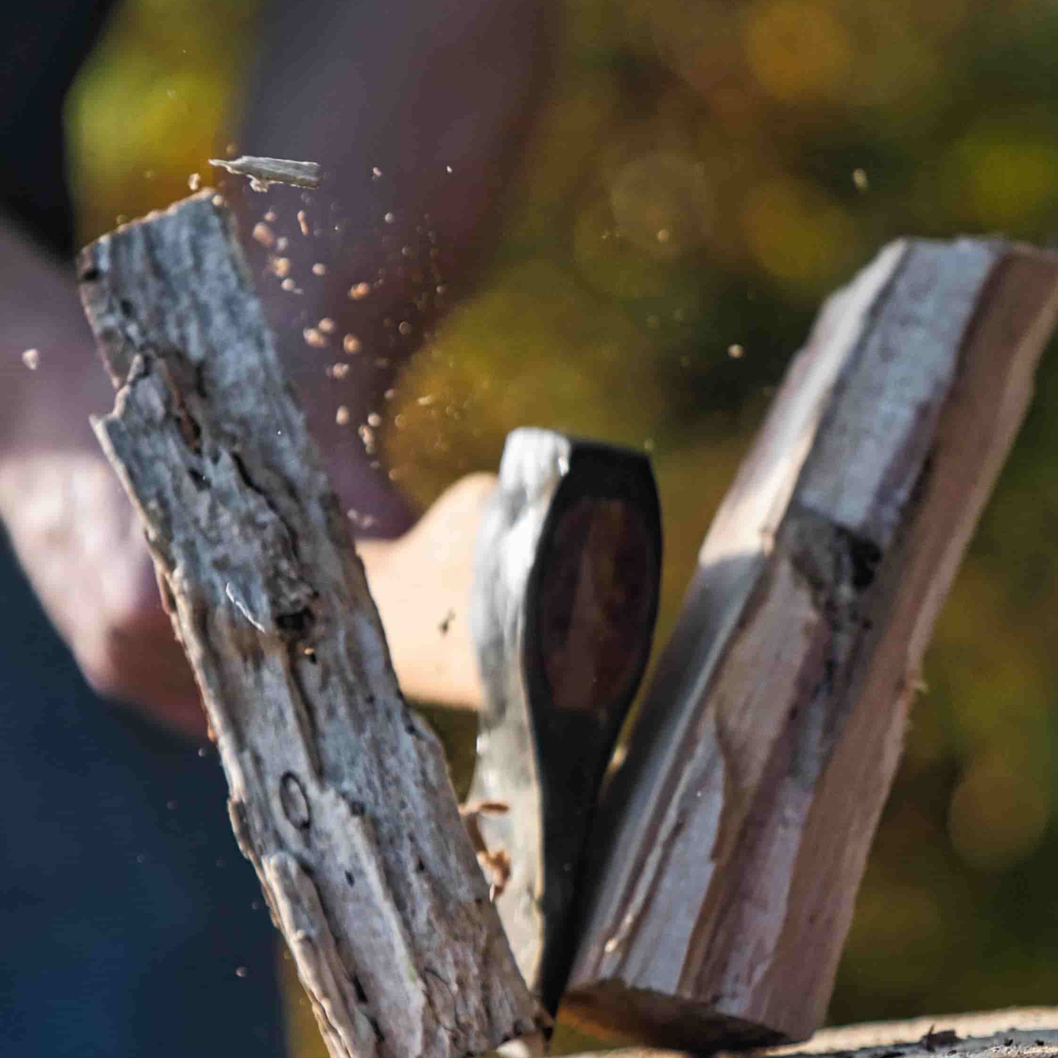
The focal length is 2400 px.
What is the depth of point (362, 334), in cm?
87.5
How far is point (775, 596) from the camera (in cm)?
83.6
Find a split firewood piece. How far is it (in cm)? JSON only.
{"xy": [292, 665], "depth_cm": 75.7}
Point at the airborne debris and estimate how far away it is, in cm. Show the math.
Location: (270, 170)
Edges: (210, 164), (316, 177)
Apparent span = √((316 - 210)² + (177 - 164)²) = 107 px
Real span ≈ 3.5 cm
Distance from the camera = focal length × real span / apparent span = 2400 × 3.5 / 107 = 78.5 cm
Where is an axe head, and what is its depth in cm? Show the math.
Location: (556, 673)
Edges: (541, 1000), (576, 440)
Apparent span = √((576 - 541)² + (1000 - 440)²) = 561 px
Real span ≈ 19.1 cm
Distance from the camera = focal length × real span / apparent span = 2400 × 19.1 / 561 = 81.7 cm
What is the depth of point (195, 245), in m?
0.77
